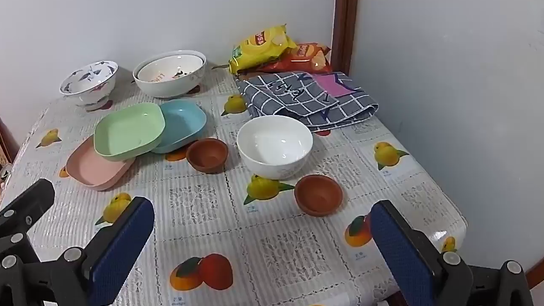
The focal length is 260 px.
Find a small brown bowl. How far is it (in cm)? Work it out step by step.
Location: (318, 194)
Opposite edges: (294, 195), (342, 195)
Size in the image = 342 - 294 = 48 px
Real size ≈ 7.1 cm
Distance from the camera = focal length * real size / size in the image = 260 * 7.1 / 48 = 38.5 cm
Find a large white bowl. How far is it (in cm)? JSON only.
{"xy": [97, 88], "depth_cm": 53.9}
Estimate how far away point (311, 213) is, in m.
0.35
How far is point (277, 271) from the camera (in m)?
0.30
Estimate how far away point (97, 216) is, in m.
0.35
